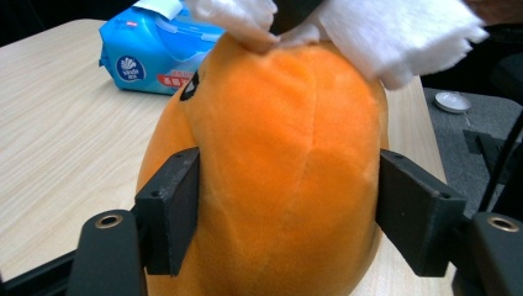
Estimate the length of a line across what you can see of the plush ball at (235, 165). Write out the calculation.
True size ≈ 8.4 cm
Opposite edges: (143, 162), (378, 171)
Apparent size = √((378 - 143)² + (171 - 162)²) = 235 px
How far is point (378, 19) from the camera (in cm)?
9.4
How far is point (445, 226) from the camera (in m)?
0.067
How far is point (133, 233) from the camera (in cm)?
5.8
